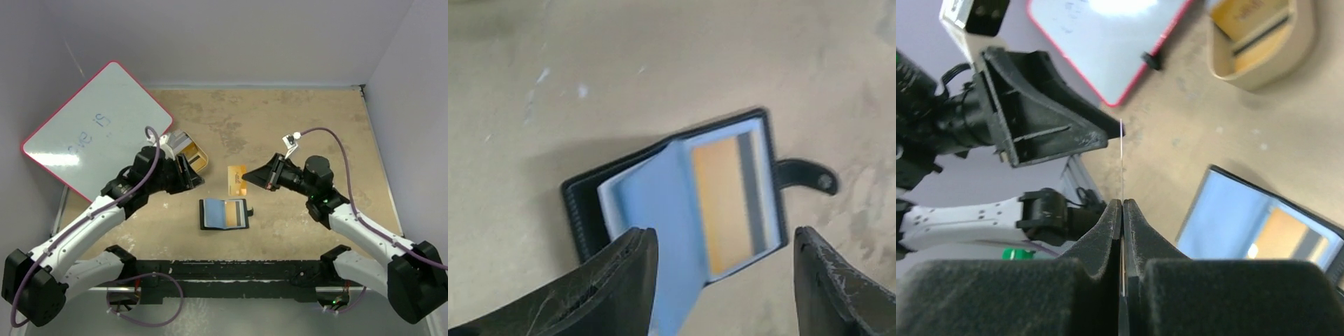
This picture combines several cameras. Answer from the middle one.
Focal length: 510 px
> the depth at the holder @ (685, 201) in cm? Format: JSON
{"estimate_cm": 30.9}
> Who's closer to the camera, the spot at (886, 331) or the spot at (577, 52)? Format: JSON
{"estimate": "spot at (886, 331)"}
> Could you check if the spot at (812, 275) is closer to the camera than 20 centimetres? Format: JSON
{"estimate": true}
